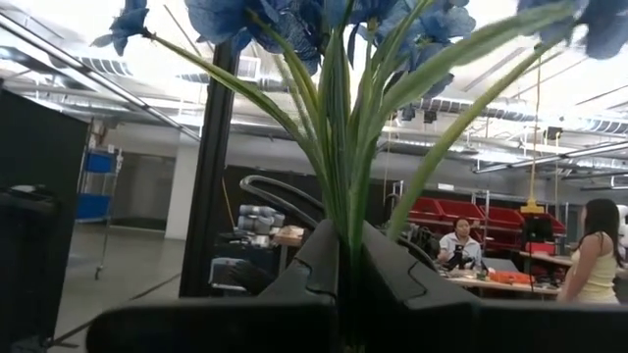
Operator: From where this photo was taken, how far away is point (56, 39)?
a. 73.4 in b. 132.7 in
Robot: b. 132.7 in
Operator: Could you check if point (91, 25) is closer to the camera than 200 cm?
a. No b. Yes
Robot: a. No
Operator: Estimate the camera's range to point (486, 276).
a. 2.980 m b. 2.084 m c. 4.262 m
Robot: a. 2.980 m
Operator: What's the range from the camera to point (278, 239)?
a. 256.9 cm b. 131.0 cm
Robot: a. 256.9 cm
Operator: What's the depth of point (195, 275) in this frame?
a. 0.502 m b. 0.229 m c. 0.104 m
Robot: a. 0.502 m
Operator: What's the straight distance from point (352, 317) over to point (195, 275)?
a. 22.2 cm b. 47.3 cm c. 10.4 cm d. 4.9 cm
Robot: b. 47.3 cm
